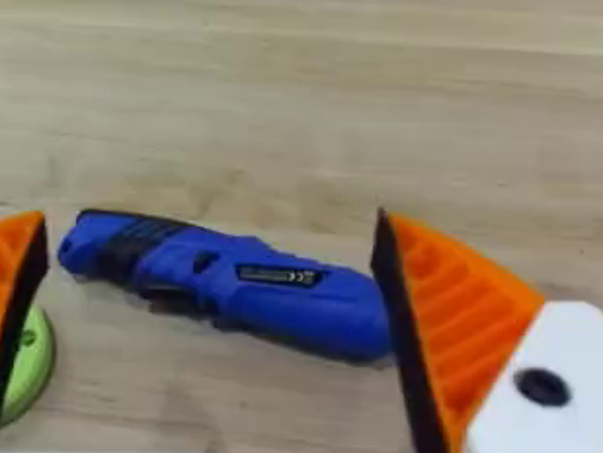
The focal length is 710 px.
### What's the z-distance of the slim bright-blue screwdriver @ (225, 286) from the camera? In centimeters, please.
roughly 39.9 cm

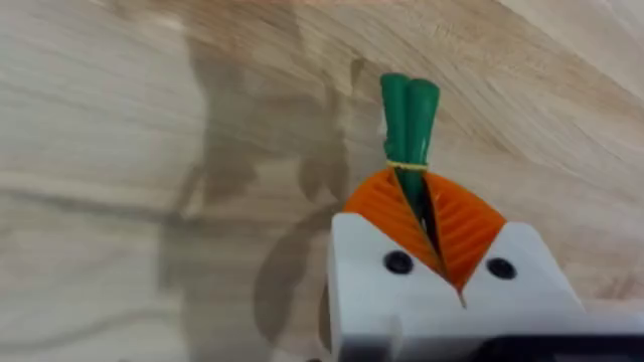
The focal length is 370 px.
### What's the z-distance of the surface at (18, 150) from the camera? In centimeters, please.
roughly 16.0 cm

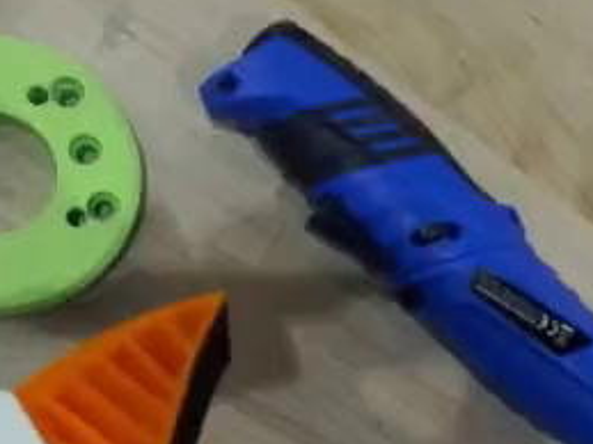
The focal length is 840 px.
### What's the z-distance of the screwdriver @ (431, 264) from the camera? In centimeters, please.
roughly 24.7 cm

